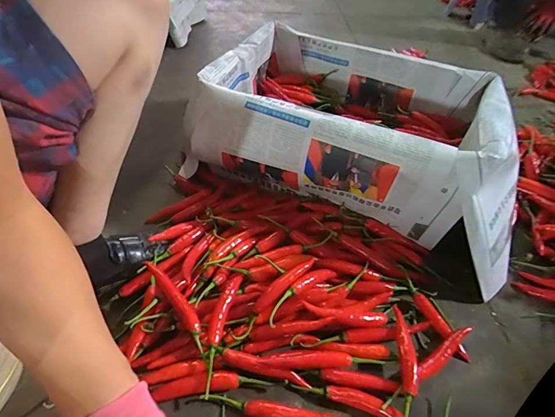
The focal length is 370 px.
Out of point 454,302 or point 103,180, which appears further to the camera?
point 454,302

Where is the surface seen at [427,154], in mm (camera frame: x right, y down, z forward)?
(203, -73, 505)

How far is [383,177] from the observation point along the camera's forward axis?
54.1 centimetres

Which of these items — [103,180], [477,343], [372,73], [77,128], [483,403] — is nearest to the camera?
[77,128]

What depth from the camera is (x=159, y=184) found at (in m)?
0.762

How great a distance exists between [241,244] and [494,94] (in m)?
0.474

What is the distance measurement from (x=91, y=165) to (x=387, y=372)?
1.485 ft

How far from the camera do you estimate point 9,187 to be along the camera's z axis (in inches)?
11.10

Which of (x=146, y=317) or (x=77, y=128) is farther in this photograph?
(x=146, y=317)

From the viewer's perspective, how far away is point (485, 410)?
477 millimetres

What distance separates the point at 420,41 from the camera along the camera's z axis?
140.6 cm

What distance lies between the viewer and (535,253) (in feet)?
2.189

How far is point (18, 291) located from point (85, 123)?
16.5 centimetres

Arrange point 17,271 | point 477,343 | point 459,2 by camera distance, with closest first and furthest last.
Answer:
point 17,271, point 477,343, point 459,2

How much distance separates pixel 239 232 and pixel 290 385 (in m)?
0.233

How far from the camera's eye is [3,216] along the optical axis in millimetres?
285

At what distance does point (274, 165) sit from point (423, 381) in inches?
14.58

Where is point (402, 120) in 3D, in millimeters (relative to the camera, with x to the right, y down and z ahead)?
(249, -174, 745)

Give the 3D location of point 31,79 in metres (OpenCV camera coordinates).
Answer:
(-0.203, -0.106, 0.309)

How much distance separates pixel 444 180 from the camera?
1.668 ft

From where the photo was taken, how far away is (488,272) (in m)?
0.572

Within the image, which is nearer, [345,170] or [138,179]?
[345,170]

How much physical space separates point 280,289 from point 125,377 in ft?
0.807
